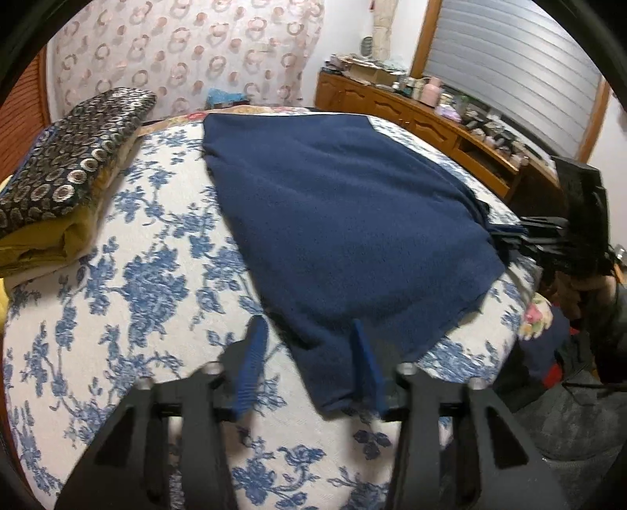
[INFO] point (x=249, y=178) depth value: 20 centimeters
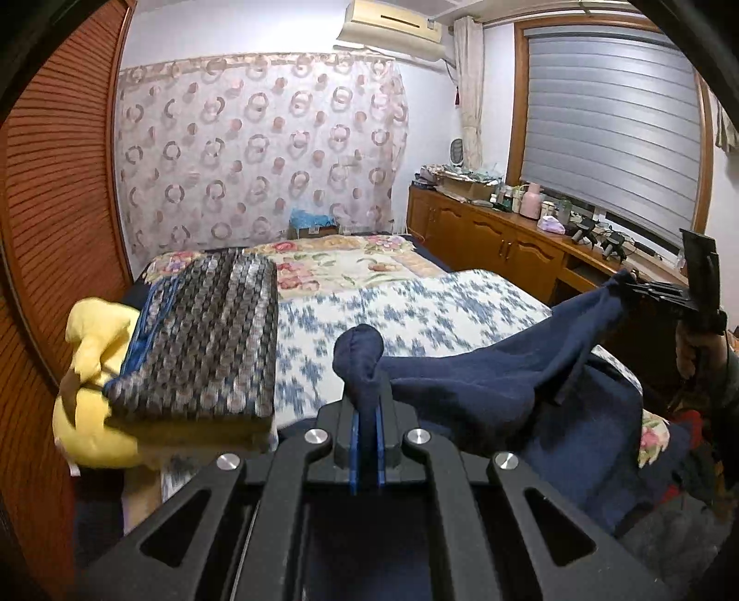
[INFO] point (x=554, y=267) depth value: 123 centimeters
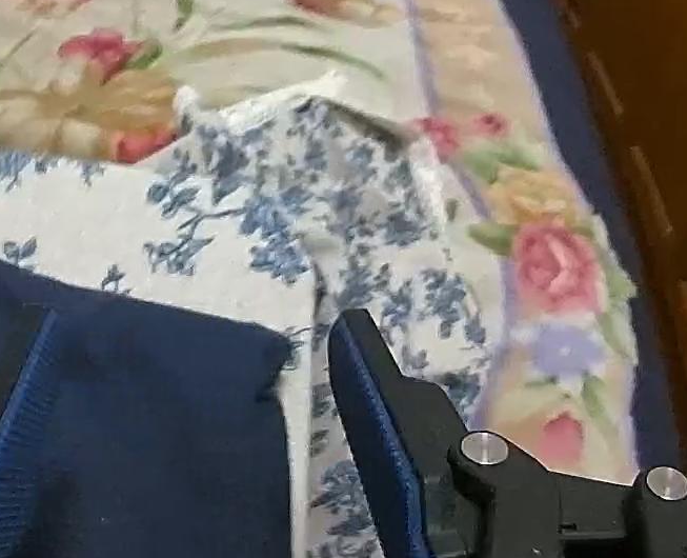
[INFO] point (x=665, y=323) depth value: 125 centimeters
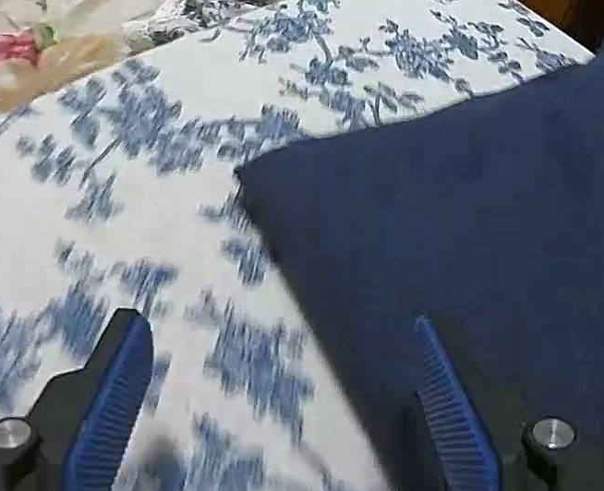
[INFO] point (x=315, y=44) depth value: 26 centimeters
